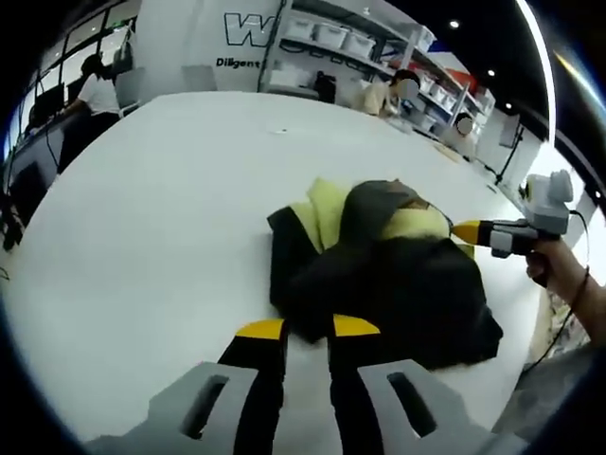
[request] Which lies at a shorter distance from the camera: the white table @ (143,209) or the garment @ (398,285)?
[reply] The garment.
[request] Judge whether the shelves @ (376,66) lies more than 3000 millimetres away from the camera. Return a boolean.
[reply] False
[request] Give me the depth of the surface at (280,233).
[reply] 14.7 centimetres.
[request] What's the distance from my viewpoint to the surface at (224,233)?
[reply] 16.2 centimetres.
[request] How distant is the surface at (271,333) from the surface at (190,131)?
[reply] 37.9 centimetres.
